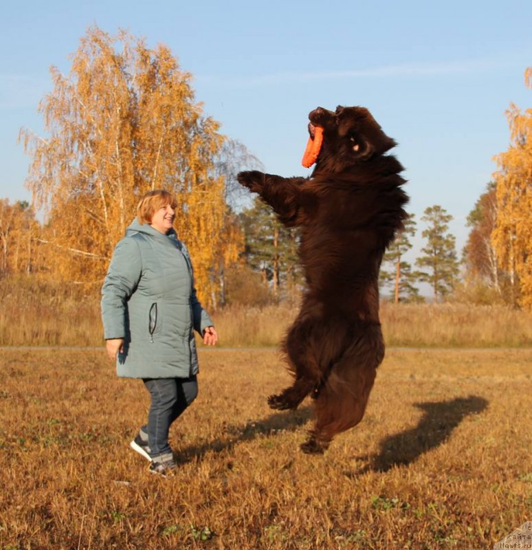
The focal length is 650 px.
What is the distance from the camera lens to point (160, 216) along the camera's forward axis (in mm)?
4762

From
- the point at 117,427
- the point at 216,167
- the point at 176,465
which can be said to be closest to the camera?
the point at 176,465

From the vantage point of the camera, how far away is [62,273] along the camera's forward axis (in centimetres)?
2370

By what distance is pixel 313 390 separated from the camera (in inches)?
156

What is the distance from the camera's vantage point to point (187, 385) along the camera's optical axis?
4773 mm

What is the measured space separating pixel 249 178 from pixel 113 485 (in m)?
2.17

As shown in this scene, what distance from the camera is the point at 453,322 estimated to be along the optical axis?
21.0m

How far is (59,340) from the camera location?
1758 cm

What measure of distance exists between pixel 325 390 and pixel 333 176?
1.28 m

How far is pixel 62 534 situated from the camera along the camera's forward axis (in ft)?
11.2

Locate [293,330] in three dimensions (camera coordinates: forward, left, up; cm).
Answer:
(397, -17, -34)

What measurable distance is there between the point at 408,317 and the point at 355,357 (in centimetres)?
1791

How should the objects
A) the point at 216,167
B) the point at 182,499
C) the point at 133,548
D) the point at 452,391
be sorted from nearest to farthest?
1. the point at 133,548
2. the point at 182,499
3. the point at 452,391
4. the point at 216,167

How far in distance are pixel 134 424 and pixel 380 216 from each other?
3.73m

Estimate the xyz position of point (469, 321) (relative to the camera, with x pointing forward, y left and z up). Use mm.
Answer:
(21188, -6612, -1505)

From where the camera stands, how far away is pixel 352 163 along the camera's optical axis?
3840 mm

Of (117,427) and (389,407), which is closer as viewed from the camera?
(117,427)

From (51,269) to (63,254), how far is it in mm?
1007

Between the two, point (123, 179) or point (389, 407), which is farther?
point (123, 179)

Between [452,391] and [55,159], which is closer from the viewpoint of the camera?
[452,391]

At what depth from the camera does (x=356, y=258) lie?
3838 millimetres

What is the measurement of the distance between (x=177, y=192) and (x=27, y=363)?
1336cm

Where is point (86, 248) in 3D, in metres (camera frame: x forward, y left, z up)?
(24.39, 6.69, 0.99)
